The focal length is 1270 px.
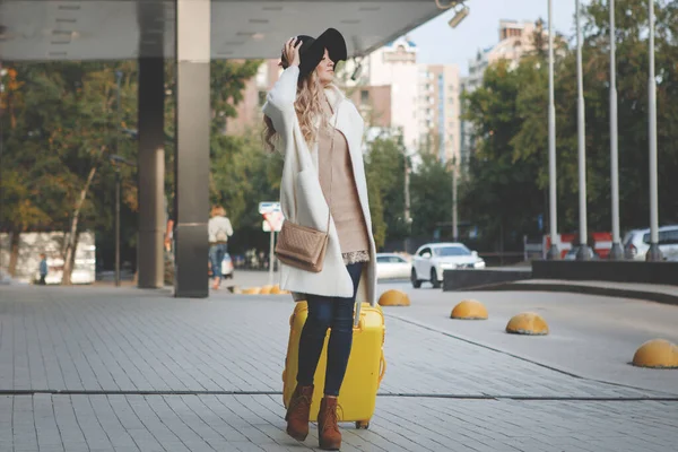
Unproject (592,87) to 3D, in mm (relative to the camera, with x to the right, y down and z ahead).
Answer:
(8814, -4809, 44281)

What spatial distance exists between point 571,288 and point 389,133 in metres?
47.1

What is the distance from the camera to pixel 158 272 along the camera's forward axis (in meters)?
26.4

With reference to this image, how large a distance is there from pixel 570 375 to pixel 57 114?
3694 cm

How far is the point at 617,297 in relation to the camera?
22.5 metres

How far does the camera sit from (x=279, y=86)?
20.4 ft

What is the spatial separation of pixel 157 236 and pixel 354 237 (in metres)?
20.8

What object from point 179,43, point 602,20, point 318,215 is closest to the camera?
point 318,215

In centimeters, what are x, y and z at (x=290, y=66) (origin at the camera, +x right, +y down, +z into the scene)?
(-24, -79, 633)

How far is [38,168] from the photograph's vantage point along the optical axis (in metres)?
44.7

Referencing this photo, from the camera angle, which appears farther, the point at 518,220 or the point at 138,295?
the point at 518,220

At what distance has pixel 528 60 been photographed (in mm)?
64062

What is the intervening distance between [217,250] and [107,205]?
23.1 m

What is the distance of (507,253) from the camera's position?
2721 inches

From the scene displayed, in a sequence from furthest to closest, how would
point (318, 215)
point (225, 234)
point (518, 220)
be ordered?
point (518, 220), point (225, 234), point (318, 215)

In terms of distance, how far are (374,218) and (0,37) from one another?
134ft

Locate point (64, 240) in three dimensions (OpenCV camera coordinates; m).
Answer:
(-10.43, 0.54, 48.53)

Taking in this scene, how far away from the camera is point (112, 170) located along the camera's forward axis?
152 feet

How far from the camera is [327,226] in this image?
6137mm

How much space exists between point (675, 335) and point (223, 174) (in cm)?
2956

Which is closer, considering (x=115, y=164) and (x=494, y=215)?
(x=115, y=164)

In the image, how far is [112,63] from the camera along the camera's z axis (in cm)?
4809
